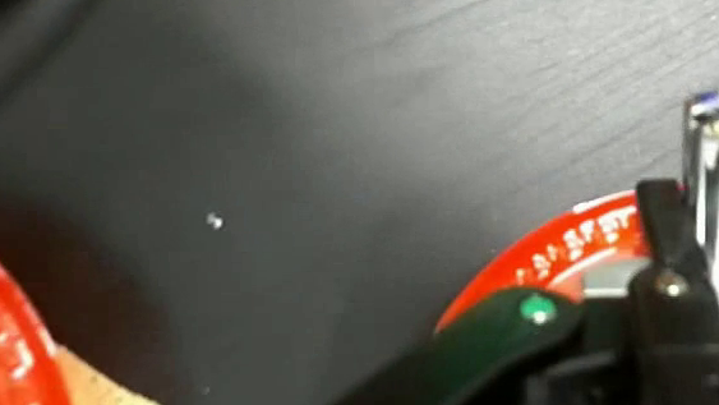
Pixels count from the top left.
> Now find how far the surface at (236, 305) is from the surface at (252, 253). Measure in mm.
17 mm.
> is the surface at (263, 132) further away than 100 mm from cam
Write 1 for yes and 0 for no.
1
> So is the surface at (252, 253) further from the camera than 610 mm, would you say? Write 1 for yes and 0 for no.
0
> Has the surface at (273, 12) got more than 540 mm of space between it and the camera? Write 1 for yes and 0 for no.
0
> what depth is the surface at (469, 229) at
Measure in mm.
304 mm.
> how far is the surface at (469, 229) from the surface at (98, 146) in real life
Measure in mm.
121 mm.
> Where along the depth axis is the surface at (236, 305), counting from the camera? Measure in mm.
312 mm.
